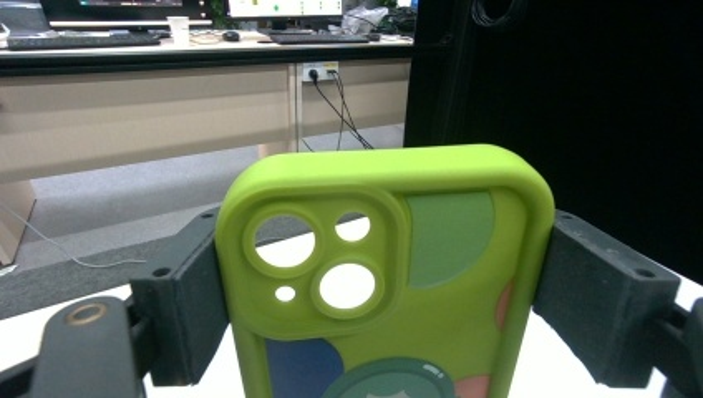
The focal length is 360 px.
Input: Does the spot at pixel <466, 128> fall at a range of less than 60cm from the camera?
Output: No.
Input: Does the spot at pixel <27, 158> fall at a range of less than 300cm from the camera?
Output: Yes.
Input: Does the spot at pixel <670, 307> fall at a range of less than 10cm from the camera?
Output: Yes.
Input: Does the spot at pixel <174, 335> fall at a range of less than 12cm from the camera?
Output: Yes.
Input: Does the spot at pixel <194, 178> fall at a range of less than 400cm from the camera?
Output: Yes.
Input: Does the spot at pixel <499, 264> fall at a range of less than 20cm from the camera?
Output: Yes.
